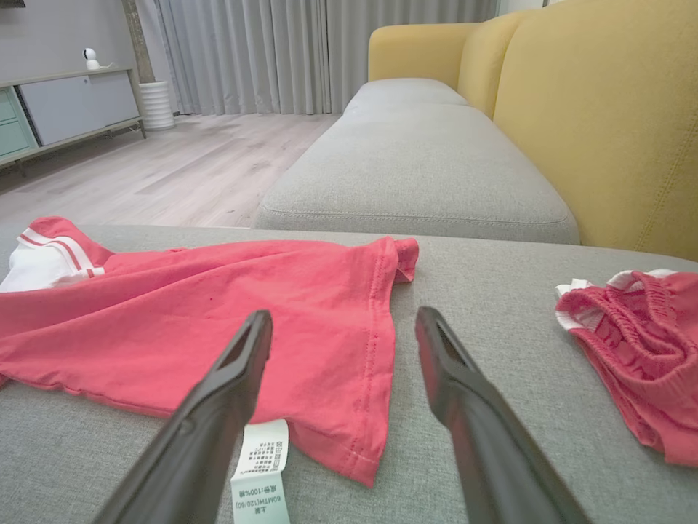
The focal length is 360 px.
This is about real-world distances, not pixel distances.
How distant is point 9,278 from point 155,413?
217mm

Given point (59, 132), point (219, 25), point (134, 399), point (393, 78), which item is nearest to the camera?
point (134, 399)

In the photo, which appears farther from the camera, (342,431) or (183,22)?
(183,22)

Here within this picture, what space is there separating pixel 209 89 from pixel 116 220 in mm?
2727

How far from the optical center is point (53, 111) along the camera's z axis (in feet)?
6.577

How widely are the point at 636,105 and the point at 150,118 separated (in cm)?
332.8

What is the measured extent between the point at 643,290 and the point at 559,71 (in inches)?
29.43

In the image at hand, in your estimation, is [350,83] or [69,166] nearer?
[69,166]

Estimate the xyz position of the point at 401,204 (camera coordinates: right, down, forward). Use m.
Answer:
(0.084, -0.092, 0.589)

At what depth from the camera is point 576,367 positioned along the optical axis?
235 millimetres

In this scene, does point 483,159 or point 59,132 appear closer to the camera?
point 483,159

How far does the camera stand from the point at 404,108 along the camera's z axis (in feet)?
4.235

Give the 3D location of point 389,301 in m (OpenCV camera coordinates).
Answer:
(0.033, 0.033, 0.292)

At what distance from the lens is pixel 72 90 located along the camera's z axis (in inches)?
83.40

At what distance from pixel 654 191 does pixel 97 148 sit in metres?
3.110

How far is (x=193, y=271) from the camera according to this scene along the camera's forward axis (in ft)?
0.898

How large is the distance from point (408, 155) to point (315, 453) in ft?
2.176

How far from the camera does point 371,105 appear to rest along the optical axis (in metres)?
1.445

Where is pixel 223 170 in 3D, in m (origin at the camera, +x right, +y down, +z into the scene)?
(-0.694, -0.502, 2.000)

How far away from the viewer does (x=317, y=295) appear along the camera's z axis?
0.251m

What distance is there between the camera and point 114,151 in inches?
96.68

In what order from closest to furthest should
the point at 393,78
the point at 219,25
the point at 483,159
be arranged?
the point at 483,159 < the point at 393,78 < the point at 219,25

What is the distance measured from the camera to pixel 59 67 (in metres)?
2.385
